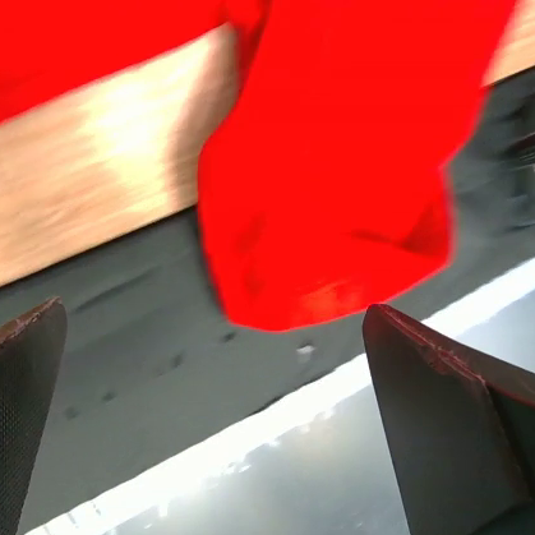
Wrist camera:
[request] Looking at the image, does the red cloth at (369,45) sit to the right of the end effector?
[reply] Yes
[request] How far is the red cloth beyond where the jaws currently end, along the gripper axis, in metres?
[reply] 0.114
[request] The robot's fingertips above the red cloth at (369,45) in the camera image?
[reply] No
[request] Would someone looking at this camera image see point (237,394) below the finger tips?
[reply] Yes
